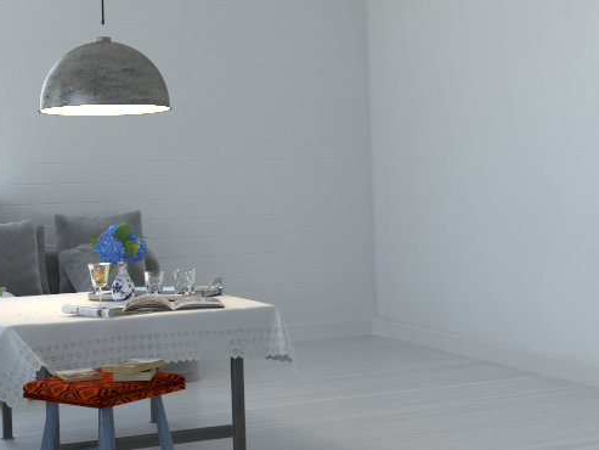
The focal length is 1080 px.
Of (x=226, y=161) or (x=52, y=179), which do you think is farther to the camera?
(x=226, y=161)

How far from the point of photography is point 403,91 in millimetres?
8328

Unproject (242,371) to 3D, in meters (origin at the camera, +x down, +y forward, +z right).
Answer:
(0.61, 4.48, -0.24)

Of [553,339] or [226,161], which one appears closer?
[553,339]

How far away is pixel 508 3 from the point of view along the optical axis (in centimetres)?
700

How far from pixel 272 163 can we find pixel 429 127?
4.37ft

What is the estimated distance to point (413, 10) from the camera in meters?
8.14

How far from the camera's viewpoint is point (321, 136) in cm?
874

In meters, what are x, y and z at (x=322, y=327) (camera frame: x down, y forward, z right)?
(0.83, 8.75, 0.18)

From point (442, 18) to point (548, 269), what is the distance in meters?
2.09

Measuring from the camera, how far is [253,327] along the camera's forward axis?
4476 millimetres

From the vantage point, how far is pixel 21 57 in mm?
7788

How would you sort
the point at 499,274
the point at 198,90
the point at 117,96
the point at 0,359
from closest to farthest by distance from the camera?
1. the point at 0,359
2. the point at 117,96
3. the point at 499,274
4. the point at 198,90

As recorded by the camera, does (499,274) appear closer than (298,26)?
Yes

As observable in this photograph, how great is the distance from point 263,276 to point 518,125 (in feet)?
8.39

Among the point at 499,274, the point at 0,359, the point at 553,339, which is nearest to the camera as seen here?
the point at 0,359

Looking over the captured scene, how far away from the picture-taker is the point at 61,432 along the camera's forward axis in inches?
218

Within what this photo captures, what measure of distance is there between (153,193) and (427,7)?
2.48 m

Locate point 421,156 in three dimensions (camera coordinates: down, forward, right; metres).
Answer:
(-0.52, 8.14, 0.91)

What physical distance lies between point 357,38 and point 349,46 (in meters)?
0.11

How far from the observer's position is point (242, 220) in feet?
27.8

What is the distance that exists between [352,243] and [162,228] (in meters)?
1.63

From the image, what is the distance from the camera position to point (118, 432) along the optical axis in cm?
548
